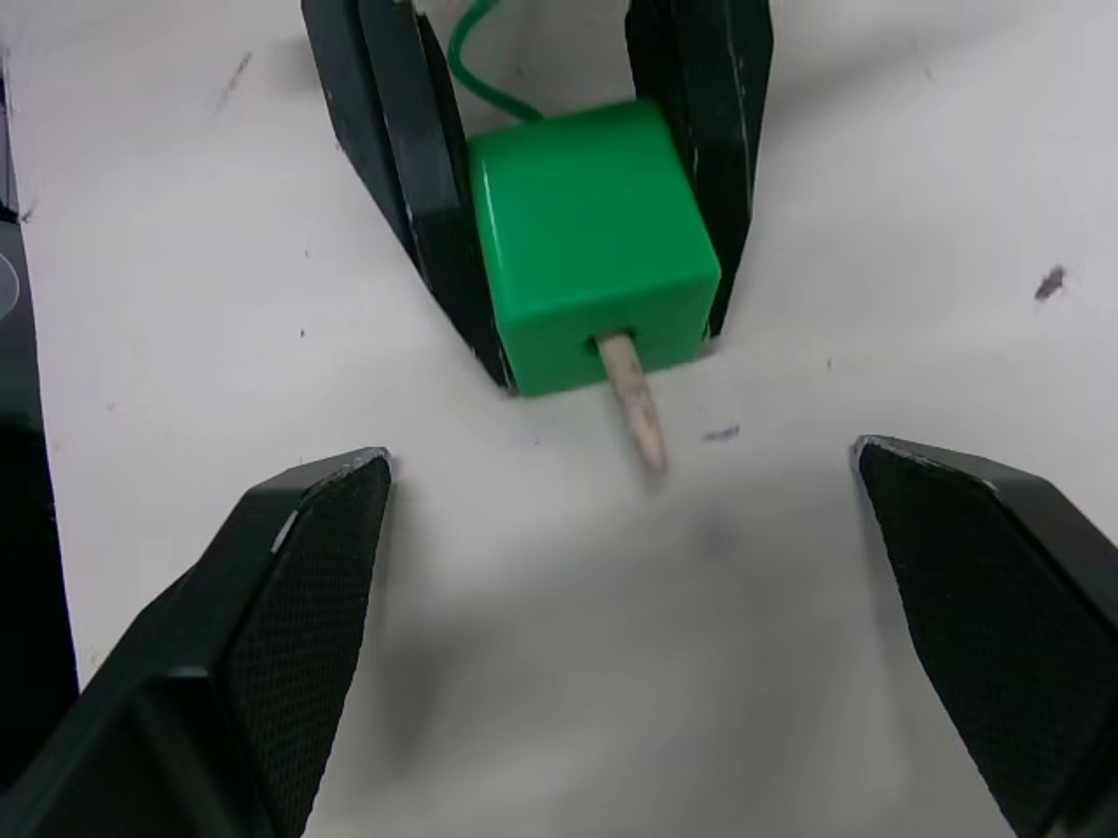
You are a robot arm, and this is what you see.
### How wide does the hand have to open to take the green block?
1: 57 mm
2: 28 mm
2

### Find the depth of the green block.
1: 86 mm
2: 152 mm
1

